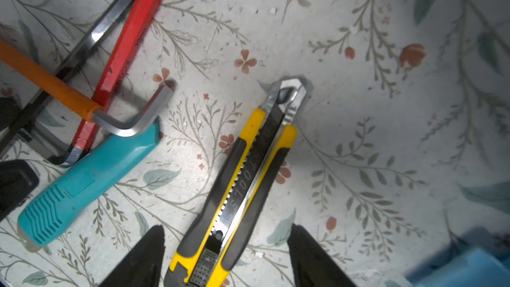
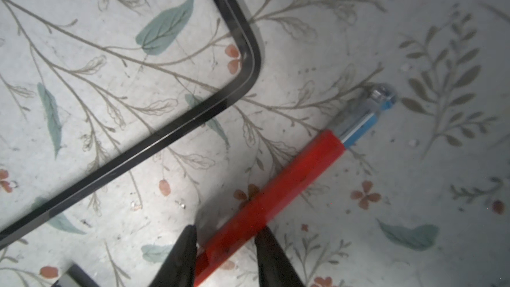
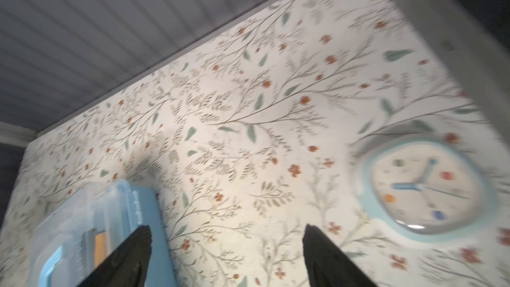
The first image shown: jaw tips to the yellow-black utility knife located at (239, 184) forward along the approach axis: 2.4 centimetres
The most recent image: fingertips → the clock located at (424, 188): 22.2 centimetres
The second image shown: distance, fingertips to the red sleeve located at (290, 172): 4.3 centimetres
